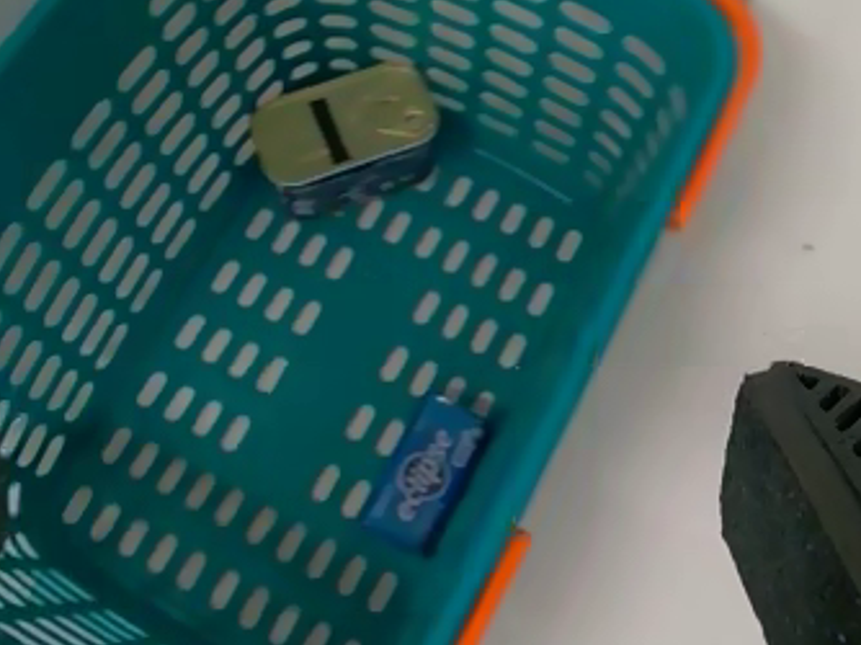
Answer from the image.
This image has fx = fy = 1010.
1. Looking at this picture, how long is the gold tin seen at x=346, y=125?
0.103 m
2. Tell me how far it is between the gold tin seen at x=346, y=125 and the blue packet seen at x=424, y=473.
0.195 m
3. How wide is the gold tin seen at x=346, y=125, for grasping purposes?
0.067 m
